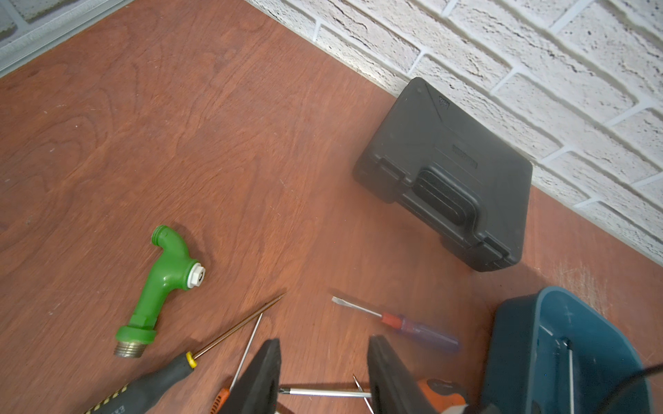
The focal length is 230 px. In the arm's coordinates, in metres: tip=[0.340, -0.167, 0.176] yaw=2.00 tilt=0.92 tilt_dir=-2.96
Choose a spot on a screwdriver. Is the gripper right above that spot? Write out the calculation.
Screwdriver: pixel (139, 395)
Going straight down, the gripper lands at: (278, 328)
Gap right in the picture: about -0.105 m
Gap up in the picture: about -0.042 m
Picture right, in the arm's axes = (cos(yaw), sin(yaw)) = (cos(2.00), sin(2.00)) = (-0.416, 0.909)
Picture up, in the arm's axes = (-sin(yaw), cos(yaw)) = (-0.909, -0.416)
Move = gap right * picture right + gap up * picture up = -0.105 * (-0.416, 0.909) + (-0.042) * (-0.909, -0.416) = (0.082, -0.078) m
Goal = tip + move = (0.340, -0.167) + (0.082, -0.078) = (0.422, -0.245) m
Length of the move = sqrt(0.082^2 + (-0.078)^2) = 0.113 m
Lined up (within 0.02 m)? 0.113 >= 0.02, so no
